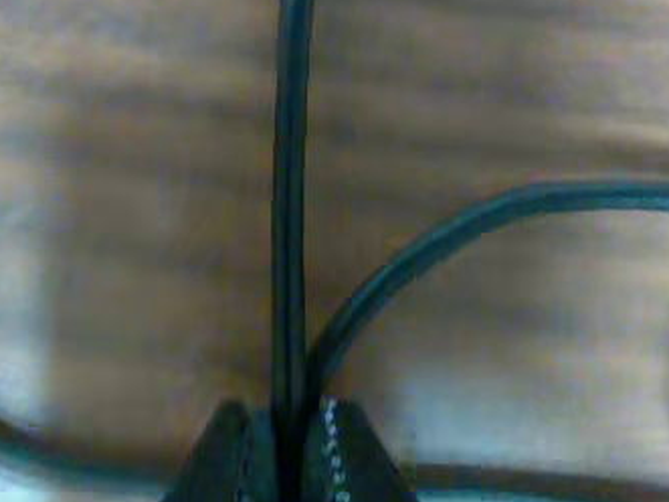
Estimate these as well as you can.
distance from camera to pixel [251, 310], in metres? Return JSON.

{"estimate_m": 0.11}

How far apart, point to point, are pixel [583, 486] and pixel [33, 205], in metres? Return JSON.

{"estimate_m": 0.10}

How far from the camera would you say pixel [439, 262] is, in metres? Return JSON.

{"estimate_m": 0.11}

